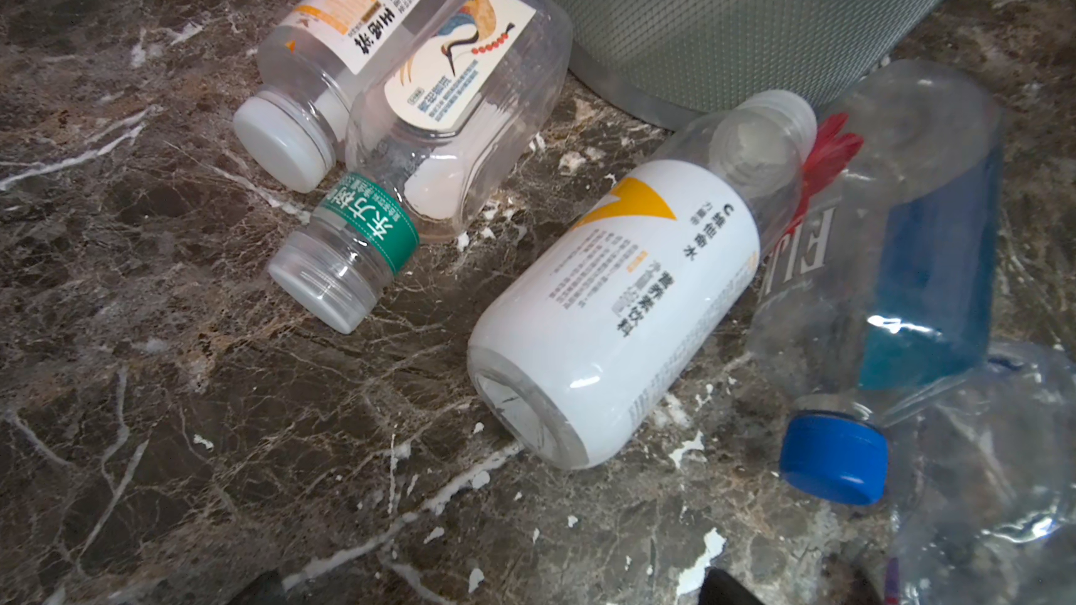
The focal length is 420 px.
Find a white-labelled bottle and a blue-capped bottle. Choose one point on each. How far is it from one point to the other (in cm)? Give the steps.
White-labelled bottle: at (585, 340), depth ≈ 12.8 cm
Blue-capped bottle: at (870, 321), depth ≈ 15.0 cm
Gap in the image plane ≈ 10.7 cm
Depth gap = 15.0 - 12.8 = 2.2 cm
Total distance = √(gap in the image plane² + depth gap²) = √(10.7² + 2.2²) = 10.9 cm
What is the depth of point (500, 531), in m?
0.176
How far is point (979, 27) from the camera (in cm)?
28.3
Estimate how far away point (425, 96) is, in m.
0.166
